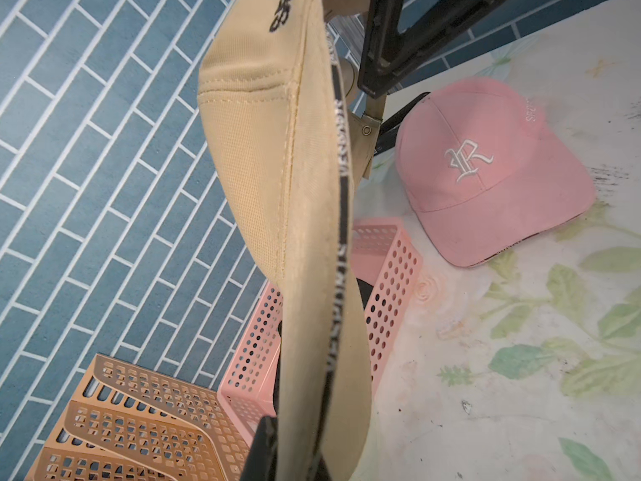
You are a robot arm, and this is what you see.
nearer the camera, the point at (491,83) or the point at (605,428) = The point at (605,428)
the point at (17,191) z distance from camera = 351 mm
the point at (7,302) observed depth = 346 mm
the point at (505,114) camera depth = 370 mm
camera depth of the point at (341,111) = 76 mm
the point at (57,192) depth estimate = 381 mm
